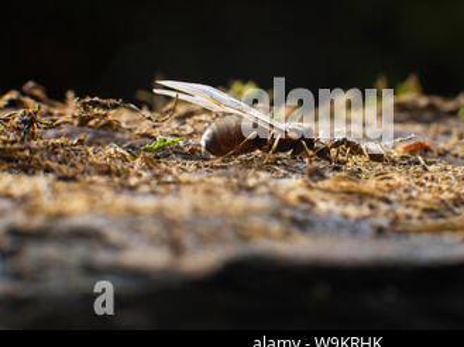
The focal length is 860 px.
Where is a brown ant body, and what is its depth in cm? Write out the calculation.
Position in the image: (261, 129)
Opposite edges: (154, 89), (428, 145)
Apparent size = √((428 − 154)² + (145 − 89)²) = 280 px
Actual size ≈ 1.4 cm
Depth = focal length × actual size ÷ apparent size = 860 × 1.4 ÷ 280 = 4.3 cm
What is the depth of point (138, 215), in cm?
3.3
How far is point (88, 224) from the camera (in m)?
0.03
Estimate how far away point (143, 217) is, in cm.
3.2
